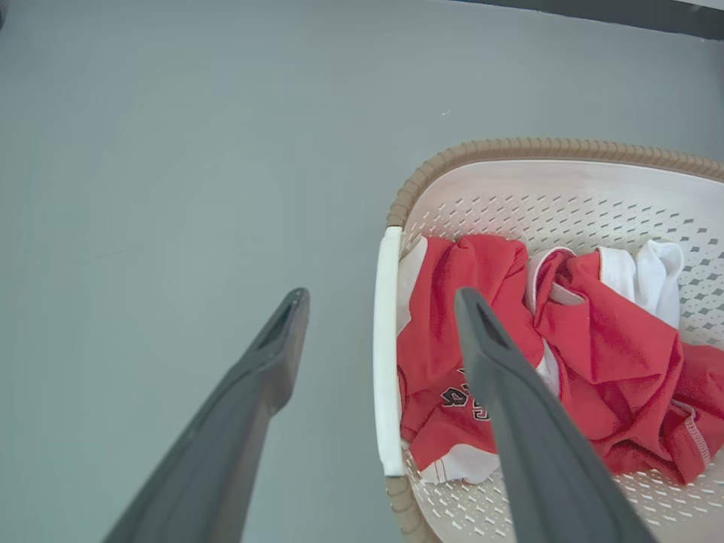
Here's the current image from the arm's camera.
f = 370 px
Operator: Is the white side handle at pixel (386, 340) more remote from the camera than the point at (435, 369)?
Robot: Nope
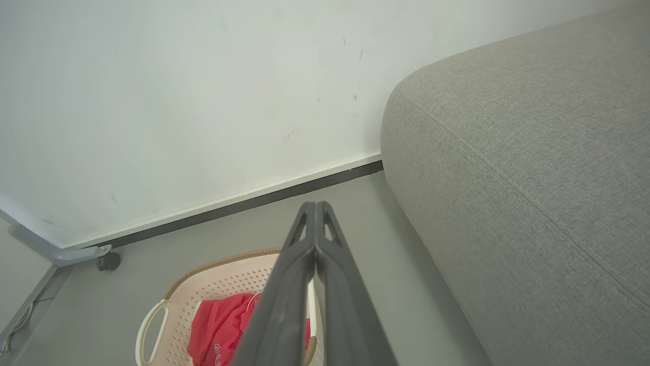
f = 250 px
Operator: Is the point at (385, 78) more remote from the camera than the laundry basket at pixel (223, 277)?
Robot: Yep
